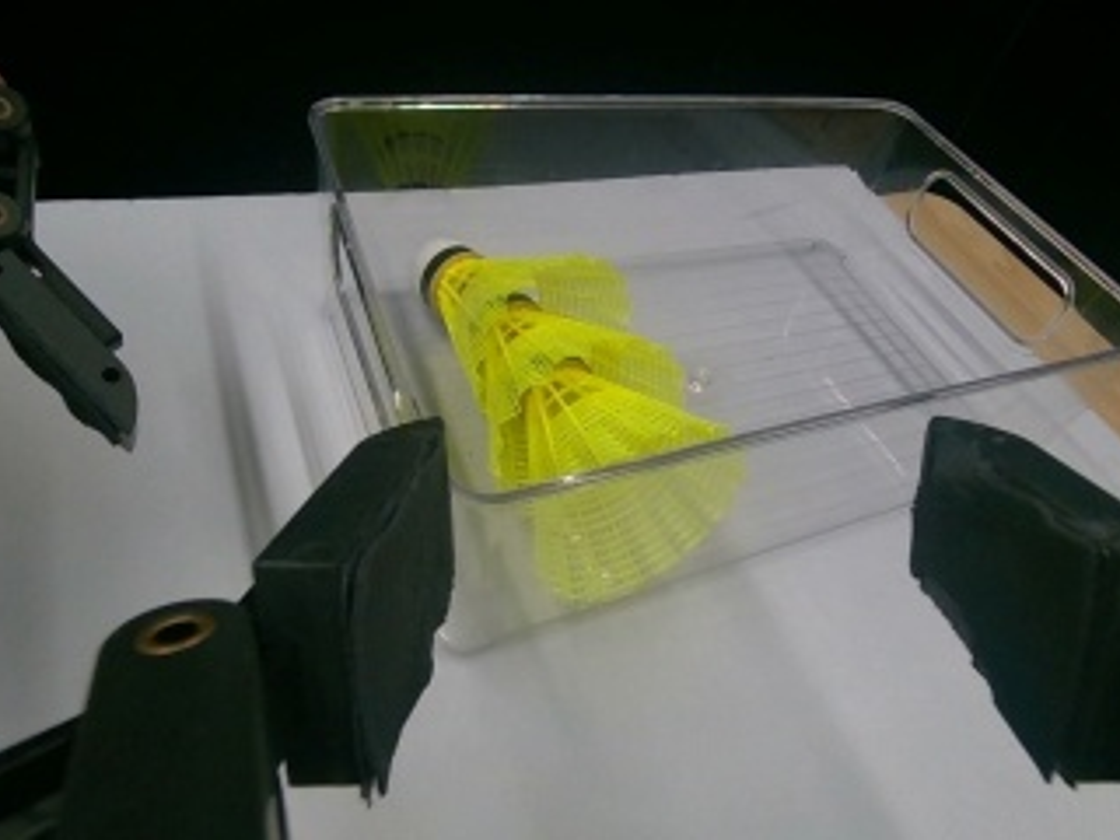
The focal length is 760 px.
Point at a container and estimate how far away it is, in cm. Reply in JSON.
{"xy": [862, 299], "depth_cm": 37.5}
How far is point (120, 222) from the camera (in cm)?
28.6
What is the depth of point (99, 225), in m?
0.282
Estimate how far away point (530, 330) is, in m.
0.233
